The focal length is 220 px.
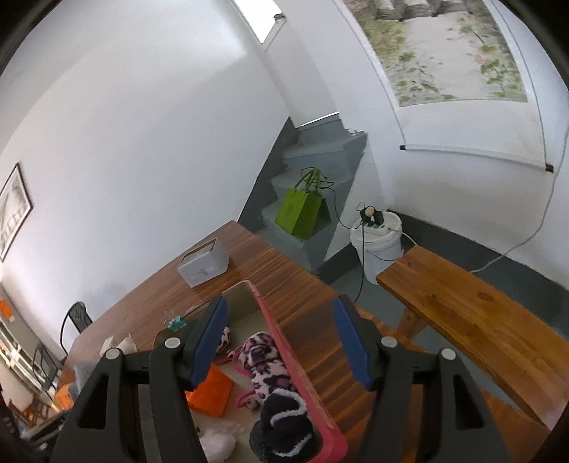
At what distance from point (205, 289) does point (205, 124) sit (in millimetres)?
1675

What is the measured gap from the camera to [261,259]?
458mm

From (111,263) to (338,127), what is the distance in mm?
2295

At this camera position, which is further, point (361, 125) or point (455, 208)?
point (361, 125)

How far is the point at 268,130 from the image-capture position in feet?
5.929

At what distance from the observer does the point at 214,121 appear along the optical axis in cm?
162.1

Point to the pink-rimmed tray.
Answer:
(294, 360)

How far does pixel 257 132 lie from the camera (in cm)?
178.3

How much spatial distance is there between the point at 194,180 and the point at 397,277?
170.7 cm

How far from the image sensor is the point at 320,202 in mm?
1162

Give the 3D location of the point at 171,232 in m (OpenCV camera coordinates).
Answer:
(-0.979, -0.098, 1.794)

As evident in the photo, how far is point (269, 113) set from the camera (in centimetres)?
175.4

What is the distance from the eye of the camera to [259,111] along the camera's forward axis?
5.634ft

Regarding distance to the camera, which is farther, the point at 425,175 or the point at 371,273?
the point at 371,273

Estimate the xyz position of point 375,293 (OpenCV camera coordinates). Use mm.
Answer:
(523, 277, 1102)

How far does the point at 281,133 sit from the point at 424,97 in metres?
1.438

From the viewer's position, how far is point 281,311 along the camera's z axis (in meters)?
0.299

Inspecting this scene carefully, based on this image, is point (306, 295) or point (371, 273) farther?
point (371, 273)
